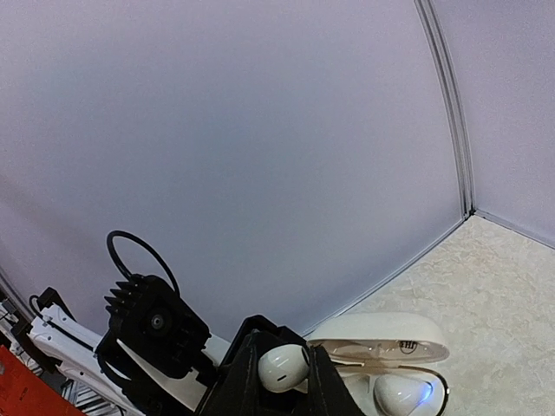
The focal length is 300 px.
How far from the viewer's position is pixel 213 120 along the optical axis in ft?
1.446

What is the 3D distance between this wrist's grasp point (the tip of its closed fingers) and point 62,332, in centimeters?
34.3

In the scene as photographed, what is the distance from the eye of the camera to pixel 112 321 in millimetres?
113

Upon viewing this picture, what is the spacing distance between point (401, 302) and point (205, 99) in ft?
1.707

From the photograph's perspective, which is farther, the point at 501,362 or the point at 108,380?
the point at 501,362

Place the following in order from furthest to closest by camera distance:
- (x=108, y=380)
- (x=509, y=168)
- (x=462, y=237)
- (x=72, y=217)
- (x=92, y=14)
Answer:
1. (x=462, y=237)
2. (x=509, y=168)
3. (x=72, y=217)
4. (x=92, y=14)
5. (x=108, y=380)

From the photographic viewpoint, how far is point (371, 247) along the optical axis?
2.030 feet

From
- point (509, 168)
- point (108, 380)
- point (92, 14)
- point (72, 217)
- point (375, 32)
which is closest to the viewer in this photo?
point (108, 380)

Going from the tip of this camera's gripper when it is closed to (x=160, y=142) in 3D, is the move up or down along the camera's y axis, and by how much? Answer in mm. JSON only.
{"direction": "up", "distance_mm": 151}

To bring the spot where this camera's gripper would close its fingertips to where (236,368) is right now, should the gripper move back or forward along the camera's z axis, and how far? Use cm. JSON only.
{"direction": "back", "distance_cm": 1.8}

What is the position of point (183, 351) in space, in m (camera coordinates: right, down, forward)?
(-0.048, 0.073, 0.131)

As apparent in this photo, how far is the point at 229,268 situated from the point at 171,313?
390 millimetres

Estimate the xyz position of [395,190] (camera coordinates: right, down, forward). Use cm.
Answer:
(25.2, -3.5, 60.2)

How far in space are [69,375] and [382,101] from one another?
0.710 metres

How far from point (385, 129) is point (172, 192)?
1.370 feet

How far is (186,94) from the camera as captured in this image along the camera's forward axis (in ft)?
1.361

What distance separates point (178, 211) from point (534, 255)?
70.7cm

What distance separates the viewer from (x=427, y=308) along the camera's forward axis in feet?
1.629

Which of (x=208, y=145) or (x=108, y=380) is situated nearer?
(x=108, y=380)

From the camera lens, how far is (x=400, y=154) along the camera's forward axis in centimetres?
58.2

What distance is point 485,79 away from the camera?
472 mm

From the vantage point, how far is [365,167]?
1.834 ft

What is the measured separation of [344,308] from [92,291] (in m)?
0.516

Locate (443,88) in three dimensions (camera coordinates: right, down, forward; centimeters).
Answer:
(38.2, -27.3, 57.5)

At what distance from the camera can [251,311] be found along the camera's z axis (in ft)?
1.842

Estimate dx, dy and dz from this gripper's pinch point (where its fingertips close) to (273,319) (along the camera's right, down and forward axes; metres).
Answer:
(-0.012, 0.181, 0.492)

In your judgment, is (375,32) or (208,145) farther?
(375,32)
